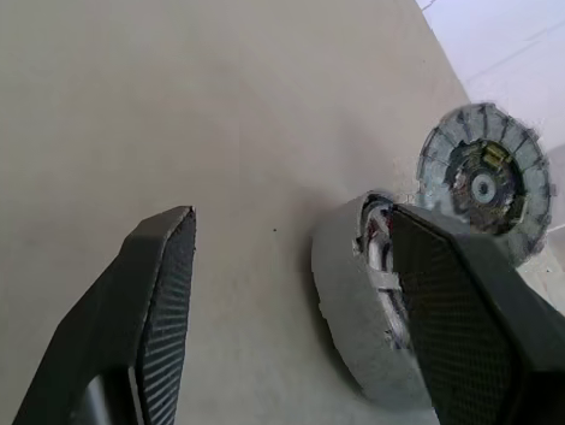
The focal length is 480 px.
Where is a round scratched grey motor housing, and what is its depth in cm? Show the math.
Pixel: (483, 166)
Endpoints: (428, 136), (549, 214)
Span in pixels = √((549 − 428)² + (214 − 136)²) = 144 px
Actual span ≈ 6.9 cm
Depth = focal length × actual span ÷ span in pixels = 480 × 6.9 ÷ 144 = 23.0 cm
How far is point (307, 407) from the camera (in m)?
0.17
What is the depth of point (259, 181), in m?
0.20
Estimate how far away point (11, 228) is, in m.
0.12
